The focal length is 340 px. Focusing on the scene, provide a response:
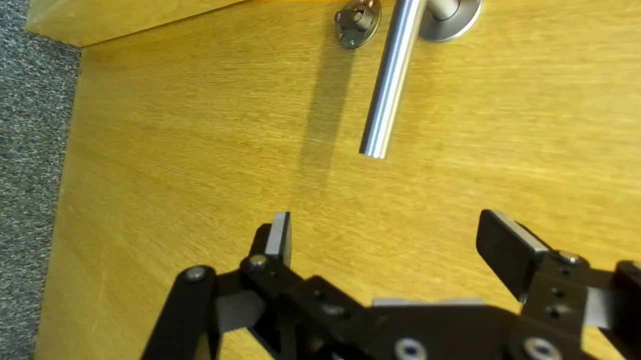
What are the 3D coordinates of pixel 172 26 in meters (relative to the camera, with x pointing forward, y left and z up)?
(0.558, 0.232, 0.250)

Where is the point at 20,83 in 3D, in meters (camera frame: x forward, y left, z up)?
(0.840, 0.722, 0.235)

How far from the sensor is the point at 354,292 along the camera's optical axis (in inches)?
11.08

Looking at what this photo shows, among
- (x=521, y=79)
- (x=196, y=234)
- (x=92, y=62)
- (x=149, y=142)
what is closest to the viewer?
(x=521, y=79)

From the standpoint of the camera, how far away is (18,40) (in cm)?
82.4

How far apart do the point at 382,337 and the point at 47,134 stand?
1101mm

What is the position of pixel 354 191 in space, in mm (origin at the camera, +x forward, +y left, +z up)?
(291, -34, -10)

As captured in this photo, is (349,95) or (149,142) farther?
(149,142)

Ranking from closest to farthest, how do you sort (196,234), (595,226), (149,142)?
(595,226), (196,234), (149,142)

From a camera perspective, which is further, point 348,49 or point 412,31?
point 348,49

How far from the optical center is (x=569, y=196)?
0.637 feet

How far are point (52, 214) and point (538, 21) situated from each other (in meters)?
1.14

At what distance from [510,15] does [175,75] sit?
468 millimetres

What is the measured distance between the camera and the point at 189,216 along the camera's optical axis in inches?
18.40

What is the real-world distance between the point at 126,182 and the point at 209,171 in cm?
27.4

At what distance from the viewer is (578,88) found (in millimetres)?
196

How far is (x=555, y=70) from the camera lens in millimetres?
204

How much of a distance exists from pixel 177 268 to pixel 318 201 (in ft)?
0.89

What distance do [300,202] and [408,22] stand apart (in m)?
0.19

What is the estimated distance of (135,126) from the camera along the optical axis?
2.036ft

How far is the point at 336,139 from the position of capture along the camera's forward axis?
0.31m

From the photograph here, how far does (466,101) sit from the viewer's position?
0.24 m

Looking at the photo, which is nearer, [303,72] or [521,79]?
[521,79]
